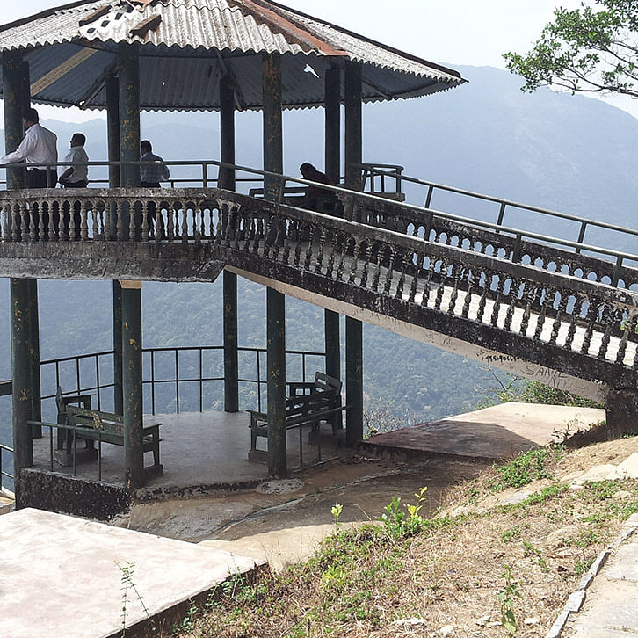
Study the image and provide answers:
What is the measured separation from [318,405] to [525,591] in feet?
31.6

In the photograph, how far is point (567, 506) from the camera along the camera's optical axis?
6908mm

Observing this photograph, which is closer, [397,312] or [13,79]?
[397,312]

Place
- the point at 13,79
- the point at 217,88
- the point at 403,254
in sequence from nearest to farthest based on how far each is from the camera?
the point at 403,254, the point at 13,79, the point at 217,88

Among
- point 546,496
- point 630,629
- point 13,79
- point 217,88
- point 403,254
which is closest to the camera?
point 630,629

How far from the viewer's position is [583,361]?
9.71 metres

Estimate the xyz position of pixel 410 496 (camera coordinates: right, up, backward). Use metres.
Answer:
(1.20, -2.33, -11.62)

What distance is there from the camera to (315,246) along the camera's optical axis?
1206cm

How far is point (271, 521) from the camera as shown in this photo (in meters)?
11.2

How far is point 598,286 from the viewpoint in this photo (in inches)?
379

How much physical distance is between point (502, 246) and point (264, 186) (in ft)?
11.9

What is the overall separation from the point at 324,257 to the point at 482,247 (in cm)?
286

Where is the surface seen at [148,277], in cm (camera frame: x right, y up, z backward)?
(-234, 57, -1189)

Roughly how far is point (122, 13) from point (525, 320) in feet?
23.4

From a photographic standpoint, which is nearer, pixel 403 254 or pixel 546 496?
pixel 546 496

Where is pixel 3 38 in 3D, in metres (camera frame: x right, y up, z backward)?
(-4.79, 4.25, -12.87)

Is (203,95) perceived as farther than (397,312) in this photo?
Yes

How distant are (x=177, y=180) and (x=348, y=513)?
6261mm

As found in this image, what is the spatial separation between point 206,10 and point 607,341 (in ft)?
25.3

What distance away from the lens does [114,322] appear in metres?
18.7

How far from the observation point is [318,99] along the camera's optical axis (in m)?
18.3

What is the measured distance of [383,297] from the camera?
11.0m

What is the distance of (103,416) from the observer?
13.5 m
